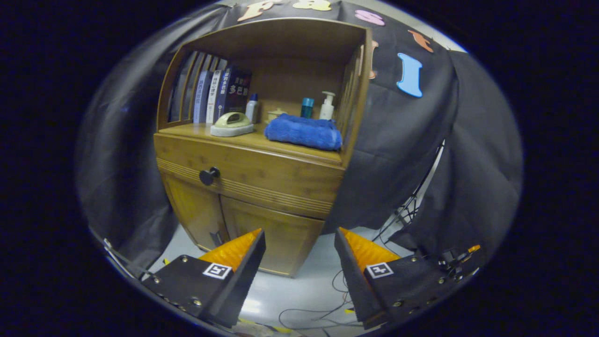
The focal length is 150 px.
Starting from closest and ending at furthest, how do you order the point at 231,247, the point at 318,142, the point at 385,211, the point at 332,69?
1. the point at 231,247
2. the point at 318,142
3. the point at 332,69
4. the point at 385,211

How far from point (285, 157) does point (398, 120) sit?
64.2cm

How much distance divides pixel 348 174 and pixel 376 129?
11.67 inches

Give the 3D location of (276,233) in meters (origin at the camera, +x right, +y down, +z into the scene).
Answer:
(-0.075, 0.190, 0.401)

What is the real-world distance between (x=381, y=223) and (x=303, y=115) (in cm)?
103.0

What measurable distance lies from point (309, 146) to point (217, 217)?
371mm

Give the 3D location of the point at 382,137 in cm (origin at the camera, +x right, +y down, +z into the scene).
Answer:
(38.3, -20.7, 65.1)

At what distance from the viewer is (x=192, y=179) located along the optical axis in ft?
1.118

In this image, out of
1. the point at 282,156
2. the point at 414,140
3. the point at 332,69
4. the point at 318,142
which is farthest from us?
the point at 414,140

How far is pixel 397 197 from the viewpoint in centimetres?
86.5

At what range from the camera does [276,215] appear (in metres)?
0.360

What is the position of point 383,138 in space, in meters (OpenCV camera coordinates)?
(0.392, -0.203, 0.653)

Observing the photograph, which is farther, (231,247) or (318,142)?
(318,142)

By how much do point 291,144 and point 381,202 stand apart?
818mm

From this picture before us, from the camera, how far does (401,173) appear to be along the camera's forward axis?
762mm

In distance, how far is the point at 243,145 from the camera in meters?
0.295

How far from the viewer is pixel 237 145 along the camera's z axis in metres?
0.293

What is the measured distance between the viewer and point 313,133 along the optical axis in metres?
0.317

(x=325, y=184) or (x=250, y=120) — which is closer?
(x=325, y=184)

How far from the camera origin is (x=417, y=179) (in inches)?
30.99

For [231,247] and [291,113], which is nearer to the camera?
[231,247]

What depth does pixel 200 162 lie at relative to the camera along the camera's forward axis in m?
0.310

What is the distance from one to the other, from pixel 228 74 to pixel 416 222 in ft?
4.489
